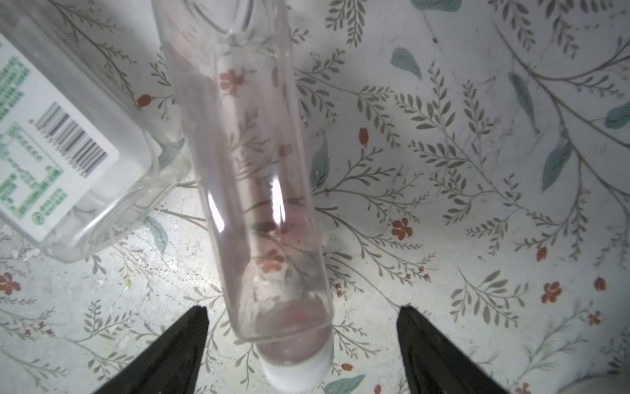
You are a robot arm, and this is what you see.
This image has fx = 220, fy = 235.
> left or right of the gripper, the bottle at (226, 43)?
left
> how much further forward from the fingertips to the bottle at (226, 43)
8.5 centimetres
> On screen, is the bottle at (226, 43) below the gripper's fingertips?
no
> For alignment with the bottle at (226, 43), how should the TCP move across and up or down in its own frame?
left 4.6 centimetres, then up 10.3 centimetres
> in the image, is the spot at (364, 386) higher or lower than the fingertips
lower
